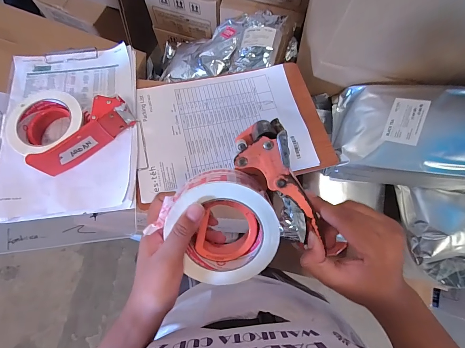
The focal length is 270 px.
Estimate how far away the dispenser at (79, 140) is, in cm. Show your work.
Edges: (26, 163), (120, 97)
Actual size ≈ 18.0 cm
Apparent size = sqrt((120 - 26)^2 + (163 - 97)^2) = 115 px
Distance = focal length * actual size / apparent size = 270 * 18.0 / 115 = 42.3 cm
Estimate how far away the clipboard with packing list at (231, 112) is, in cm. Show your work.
Edges: (136, 196), (335, 151)
Actual size ≈ 35.6 cm
Apparent size = sqrt((335 - 136)^2 + (196 - 151)^2) = 204 px
Distance = focal length * actual size / apparent size = 270 * 35.6 / 204 = 47.1 cm
